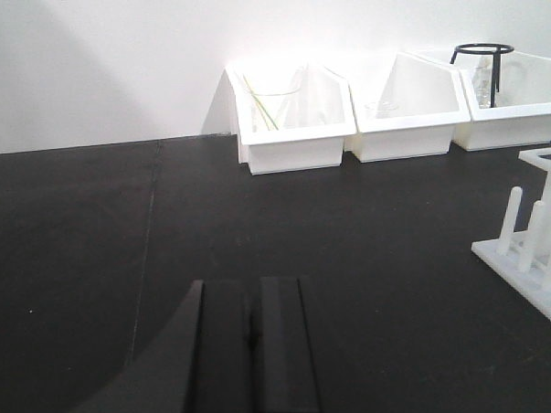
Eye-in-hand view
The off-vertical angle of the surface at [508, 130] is 12°.
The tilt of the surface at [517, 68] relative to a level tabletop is 82°.
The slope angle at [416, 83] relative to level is 83°.
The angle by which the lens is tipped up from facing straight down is 62°.
